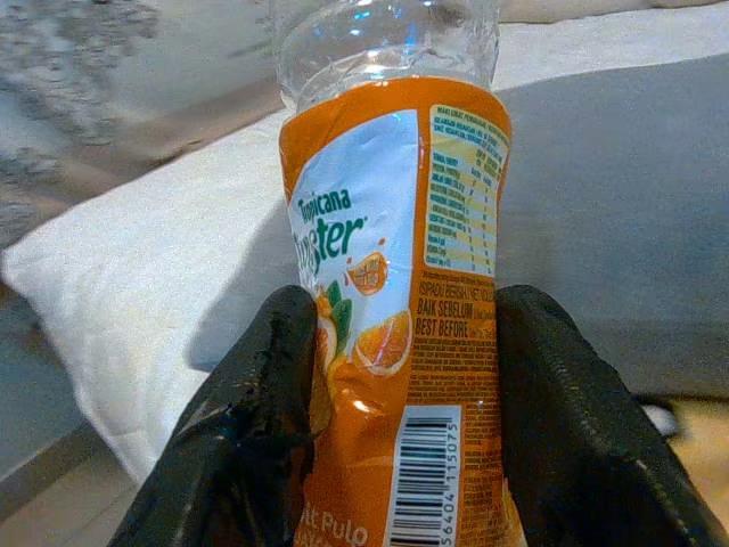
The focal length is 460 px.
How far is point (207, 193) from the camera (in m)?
0.670
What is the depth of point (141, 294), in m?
0.490
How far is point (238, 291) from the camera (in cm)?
25.4
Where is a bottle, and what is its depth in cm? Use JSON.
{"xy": [395, 141], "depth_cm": 8.5}
